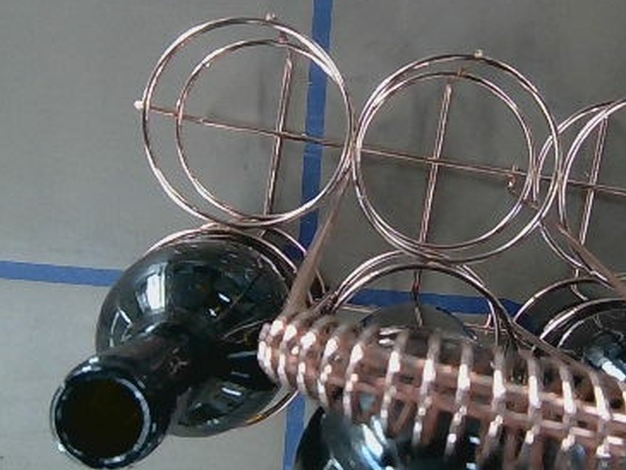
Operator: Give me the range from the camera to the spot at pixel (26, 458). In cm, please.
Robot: 47.3 cm, roughly.
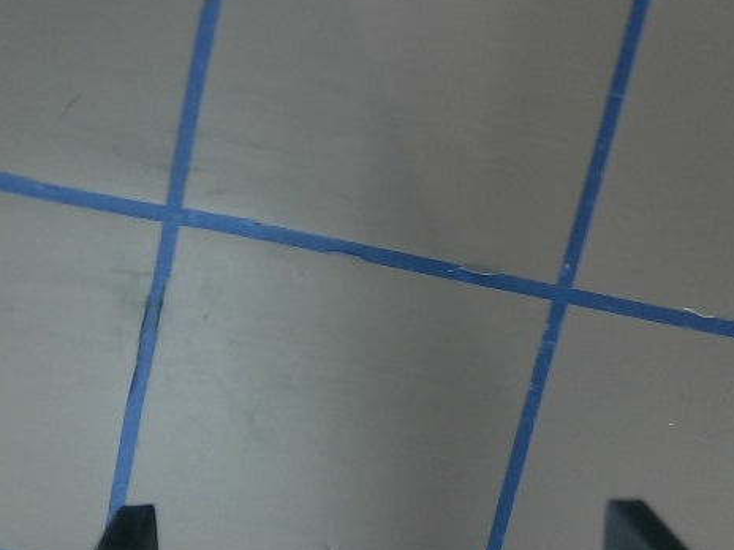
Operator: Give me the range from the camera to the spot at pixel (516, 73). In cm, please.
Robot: 43.0 cm, roughly.
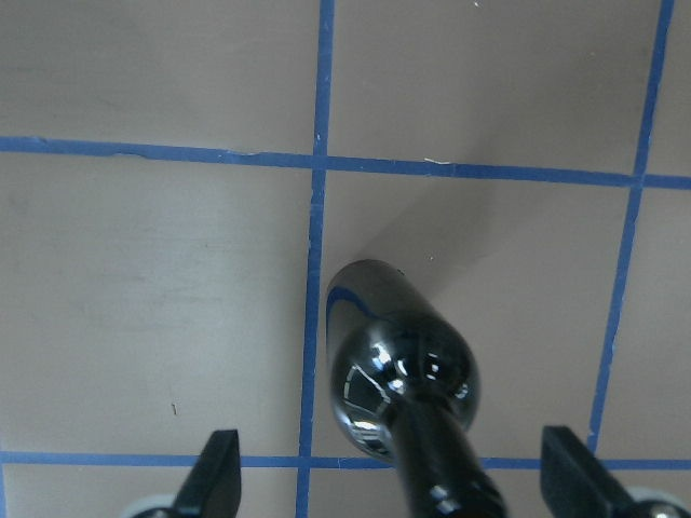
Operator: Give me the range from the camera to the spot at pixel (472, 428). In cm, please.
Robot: 41.0 cm, roughly.
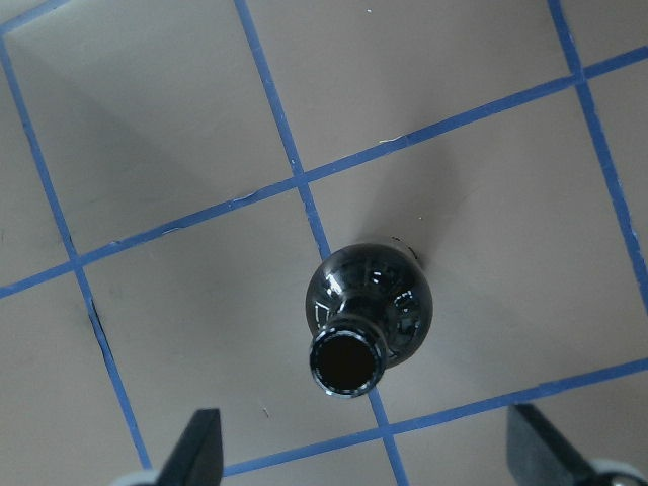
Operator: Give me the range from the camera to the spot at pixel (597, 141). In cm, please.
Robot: 37.3 cm, roughly.
